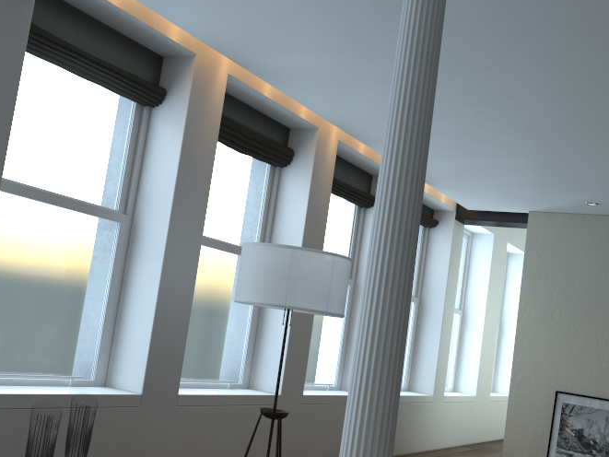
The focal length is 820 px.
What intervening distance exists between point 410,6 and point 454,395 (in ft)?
28.5

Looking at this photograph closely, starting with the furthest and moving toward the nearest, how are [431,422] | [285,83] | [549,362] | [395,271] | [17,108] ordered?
[431,422]
[549,362]
[285,83]
[17,108]
[395,271]

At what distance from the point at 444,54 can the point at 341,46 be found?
0.62 m

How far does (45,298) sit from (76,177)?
803 mm

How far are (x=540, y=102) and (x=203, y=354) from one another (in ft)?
10.3

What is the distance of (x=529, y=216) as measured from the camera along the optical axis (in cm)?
974

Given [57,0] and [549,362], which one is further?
[549,362]

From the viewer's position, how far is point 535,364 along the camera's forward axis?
9.42m

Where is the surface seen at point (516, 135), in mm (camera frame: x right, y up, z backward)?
(1668, 731, -6564)

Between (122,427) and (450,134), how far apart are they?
138 inches

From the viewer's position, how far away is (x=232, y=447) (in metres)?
6.30

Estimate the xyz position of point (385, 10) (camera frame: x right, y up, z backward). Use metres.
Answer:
(0.43, 1.17, -4.42)

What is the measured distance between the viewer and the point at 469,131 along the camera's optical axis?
21.7 ft

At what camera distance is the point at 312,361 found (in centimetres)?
808

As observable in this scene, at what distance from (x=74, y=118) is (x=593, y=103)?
11.1ft

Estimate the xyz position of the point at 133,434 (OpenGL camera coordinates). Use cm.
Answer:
(-111, -134, -525)

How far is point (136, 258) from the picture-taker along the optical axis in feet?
18.1

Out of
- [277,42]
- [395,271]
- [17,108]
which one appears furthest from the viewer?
[277,42]

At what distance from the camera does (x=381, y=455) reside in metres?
2.71

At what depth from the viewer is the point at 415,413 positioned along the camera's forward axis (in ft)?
31.7

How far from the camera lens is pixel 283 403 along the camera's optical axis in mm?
6943

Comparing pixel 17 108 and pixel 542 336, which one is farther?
pixel 542 336

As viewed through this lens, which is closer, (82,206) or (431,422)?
(82,206)
